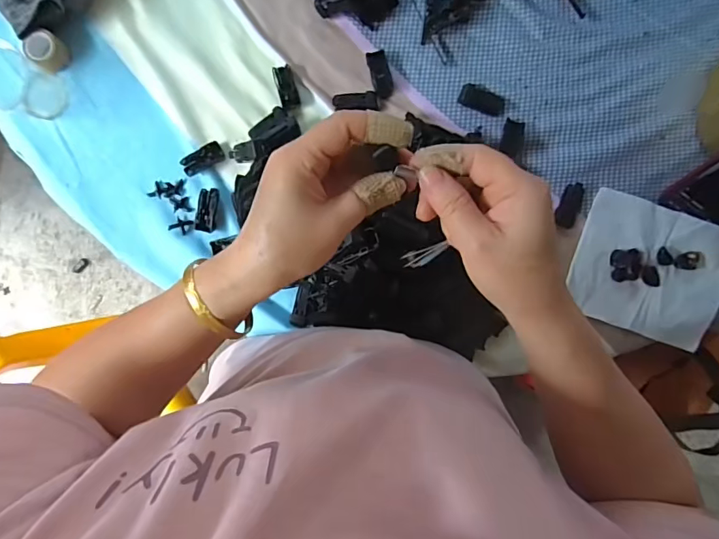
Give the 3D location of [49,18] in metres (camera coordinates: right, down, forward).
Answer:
(-0.324, -0.263, 0.491)

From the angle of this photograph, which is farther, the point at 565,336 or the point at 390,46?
the point at 390,46

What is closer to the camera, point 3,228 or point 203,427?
point 203,427

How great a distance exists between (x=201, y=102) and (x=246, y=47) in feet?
0.26

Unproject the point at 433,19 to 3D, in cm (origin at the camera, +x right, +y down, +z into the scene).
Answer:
(8.0, -26.8, 50.2)

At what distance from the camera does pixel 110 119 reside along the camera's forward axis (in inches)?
20.83

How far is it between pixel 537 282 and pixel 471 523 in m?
0.12

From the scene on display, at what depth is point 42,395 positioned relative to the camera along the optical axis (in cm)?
25.8

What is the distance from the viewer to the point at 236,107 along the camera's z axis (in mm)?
515

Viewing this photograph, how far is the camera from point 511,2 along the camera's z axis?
20.14 inches

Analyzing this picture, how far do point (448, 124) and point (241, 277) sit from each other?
13.46 inches

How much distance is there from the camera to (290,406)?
23.4cm

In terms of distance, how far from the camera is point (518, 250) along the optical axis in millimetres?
248

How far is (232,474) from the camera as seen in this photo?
0.20 m

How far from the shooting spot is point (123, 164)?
1.738 feet

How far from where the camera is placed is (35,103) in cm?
53.1

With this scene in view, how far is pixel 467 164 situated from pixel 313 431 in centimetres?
16.3

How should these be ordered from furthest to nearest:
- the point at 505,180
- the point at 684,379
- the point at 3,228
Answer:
the point at 3,228 > the point at 684,379 > the point at 505,180

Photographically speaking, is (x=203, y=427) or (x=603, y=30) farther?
(x=603, y=30)

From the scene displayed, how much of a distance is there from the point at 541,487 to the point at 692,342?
1.251 feet

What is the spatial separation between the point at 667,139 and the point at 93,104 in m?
0.64

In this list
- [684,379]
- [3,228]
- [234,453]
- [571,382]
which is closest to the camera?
[234,453]

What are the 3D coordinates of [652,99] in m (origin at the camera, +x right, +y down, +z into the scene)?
(0.317, -0.184, 0.507)
